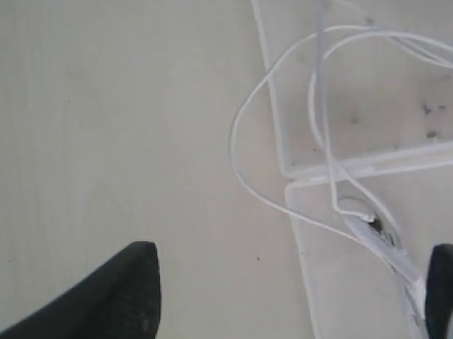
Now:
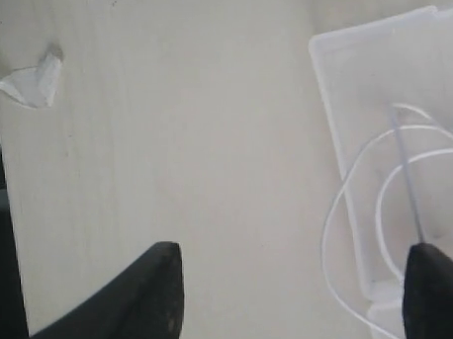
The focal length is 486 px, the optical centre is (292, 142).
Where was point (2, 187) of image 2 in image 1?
out of view
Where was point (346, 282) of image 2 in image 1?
[266, 165]
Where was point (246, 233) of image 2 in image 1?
[166, 118]
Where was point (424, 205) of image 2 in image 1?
[344, 90]
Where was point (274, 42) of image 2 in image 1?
out of view
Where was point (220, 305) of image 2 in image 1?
[139, 189]
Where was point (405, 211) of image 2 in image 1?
[325, 97]
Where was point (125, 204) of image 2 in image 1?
[33, 86]
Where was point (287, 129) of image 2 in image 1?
[210, 11]
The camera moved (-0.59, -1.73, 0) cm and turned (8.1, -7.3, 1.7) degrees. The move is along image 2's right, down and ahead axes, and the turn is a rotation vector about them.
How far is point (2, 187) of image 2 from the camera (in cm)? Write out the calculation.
In image 1: out of view, so can't triangulate
Depth ≈ 22.8 cm
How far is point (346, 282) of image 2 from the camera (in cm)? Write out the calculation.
In image 1: (266, 165)
Lens distortion: small
With the camera's turn undone = (266, 165) rotated by (-8.1, 7.3, -1.7) degrees = (330, 235)
Shift in y = 235 − 282 = -47 px
Pixels from centre = 235 − 142 = 93 px
Depth = (focal length × move down − pixels from centre × move ahead) / shift = (486 × (-1.73) − 93 × 0) / (-47) = (-840.78 − 0) / (-47) = -840.78 / (-47) = 17.9 cm
